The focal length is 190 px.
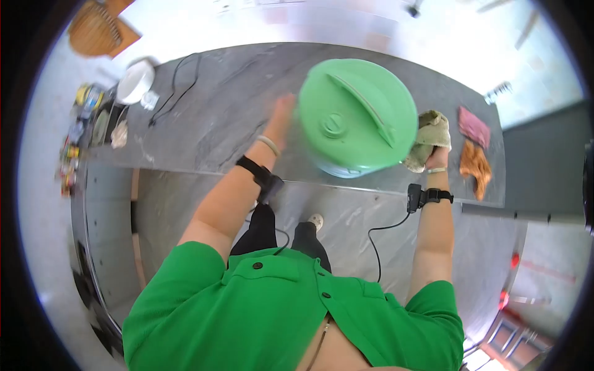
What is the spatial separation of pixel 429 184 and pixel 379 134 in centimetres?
18.8

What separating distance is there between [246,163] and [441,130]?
1.473 ft

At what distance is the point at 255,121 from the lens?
65.3 centimetres

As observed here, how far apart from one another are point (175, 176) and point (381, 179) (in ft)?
5.85

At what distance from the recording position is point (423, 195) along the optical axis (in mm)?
402

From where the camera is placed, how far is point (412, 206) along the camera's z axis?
0.41 m

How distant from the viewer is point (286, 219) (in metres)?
1.47

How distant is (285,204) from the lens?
4.787 ft

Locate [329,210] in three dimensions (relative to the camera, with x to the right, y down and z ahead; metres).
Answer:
(0.159, 0.176, 1.452)

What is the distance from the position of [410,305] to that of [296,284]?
0.661ft

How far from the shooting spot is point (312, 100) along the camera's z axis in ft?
1.18

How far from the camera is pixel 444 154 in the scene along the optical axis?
38.2cm

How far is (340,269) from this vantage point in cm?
142.9

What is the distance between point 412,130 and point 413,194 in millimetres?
152

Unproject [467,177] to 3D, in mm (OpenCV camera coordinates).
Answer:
(699, -47, 623)

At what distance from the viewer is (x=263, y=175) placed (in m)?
0.37

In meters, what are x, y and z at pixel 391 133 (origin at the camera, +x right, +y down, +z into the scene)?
(0.167, -0.110, 0.350)
